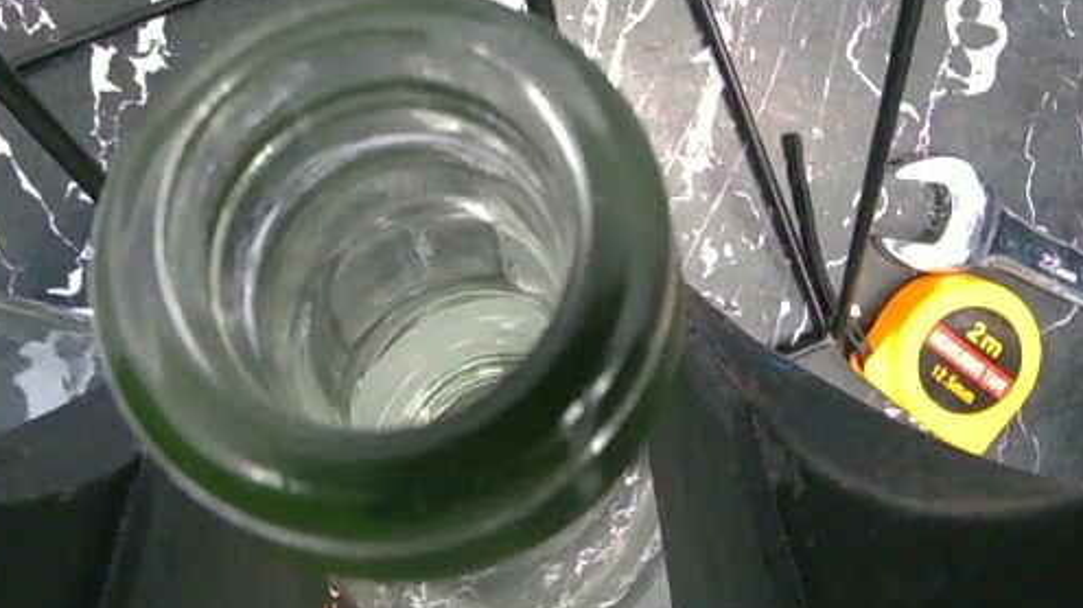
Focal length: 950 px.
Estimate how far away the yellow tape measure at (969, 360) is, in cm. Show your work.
True span ≈ 6.0 cm
Edges: (893, 299), (1023, 403)
Span in the image = √((1023 - 893)² + (403 - 299)²) = 166 px
Depth = focal length · true span / span in the image = 950 · 6.0 / 166 = 34.3 cm
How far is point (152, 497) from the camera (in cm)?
7.5
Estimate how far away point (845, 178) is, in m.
0.343
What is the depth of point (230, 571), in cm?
9.6
